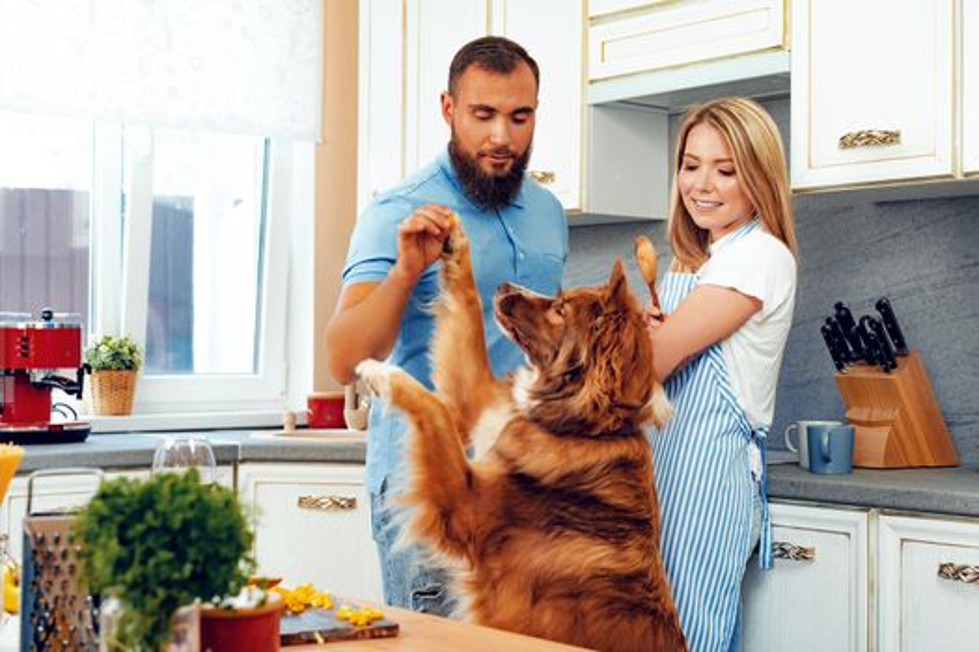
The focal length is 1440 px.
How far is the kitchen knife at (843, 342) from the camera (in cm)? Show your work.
Edges: (830, 316), (851, 362)
True span parallel to the image plane ≈ 11.2 cm
Span in the image = √((851 − 830)² + (362 − 316)²) = 51 px
Distance = focal length × true span / span in the image = 1440 × 11.2 / 51 = 316.2 cm
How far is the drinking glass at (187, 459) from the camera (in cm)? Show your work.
Edges: (154, 452), (216, 464)
True span parallel to the image plane ≈ 8.4 cm
Span in the image = √((216 − 154)² + (464 − 452)²) = 63 px
Distance = focal length × true span / span in the image = 1440 × 8.4 / 63 = 192.0 cm
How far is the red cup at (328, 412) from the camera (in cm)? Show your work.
Edges: (306, 410), (344, 410)
True span parallel to the image plane ≈ 10.7 cm
Span in the image = 344 − 306 = 38 px
Distance = focal length × true span / span in the image = 1440 × 10.7 / 38 = 405.5 cm
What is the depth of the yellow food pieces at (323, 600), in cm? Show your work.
Edges: (277, 593), (383, 613)
True span parallel to the image plane ≈ 13.7 cm
Span in the image = √((383 − 277)² + (613 − 593)²) = 108 px
Distance = focal length × true span / span in the image = 1440 × 13.7 / 108 = 182.7 cm
